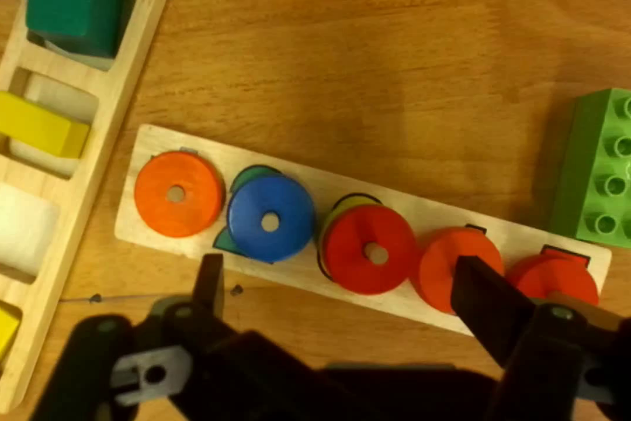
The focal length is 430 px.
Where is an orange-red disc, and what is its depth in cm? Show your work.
Position in the image: (436, 265)
Opposite edges: (417, 293), (486, 236)
Size in the image = √((486 - 417)² + (293 - 236)²) = 89 px
Physical size ≈ 3.6 cm
Depth = focal length × physical size / size in the image = 430 × 3.6 / 89 = 17.4 cm
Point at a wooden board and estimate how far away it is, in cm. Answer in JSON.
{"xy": [434, 214], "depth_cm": 19.2}
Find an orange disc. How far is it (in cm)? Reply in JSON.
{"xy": [178, 194], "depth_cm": 17.9}
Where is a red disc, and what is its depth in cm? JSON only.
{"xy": [554, 278], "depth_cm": 17.9}
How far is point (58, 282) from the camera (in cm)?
20.0
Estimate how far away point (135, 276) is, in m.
0.205
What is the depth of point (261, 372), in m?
0.085
